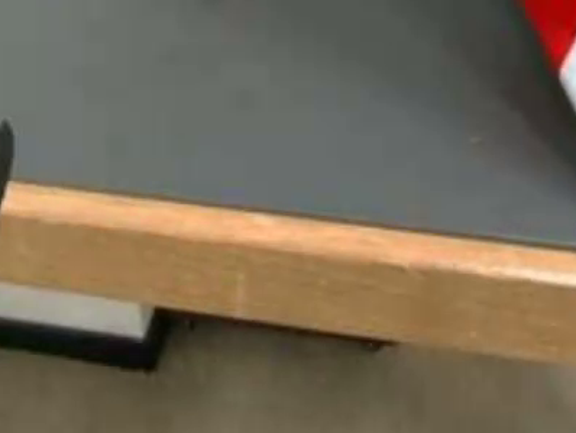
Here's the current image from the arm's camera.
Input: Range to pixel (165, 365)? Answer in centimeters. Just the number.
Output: 125.7
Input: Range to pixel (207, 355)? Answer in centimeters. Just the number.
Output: 127.8
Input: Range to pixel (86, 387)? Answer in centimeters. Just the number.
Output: 122.5
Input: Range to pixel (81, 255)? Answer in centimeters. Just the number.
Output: 22.8
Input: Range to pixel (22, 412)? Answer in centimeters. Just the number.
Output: 118.8
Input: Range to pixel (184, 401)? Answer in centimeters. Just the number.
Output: 121.1
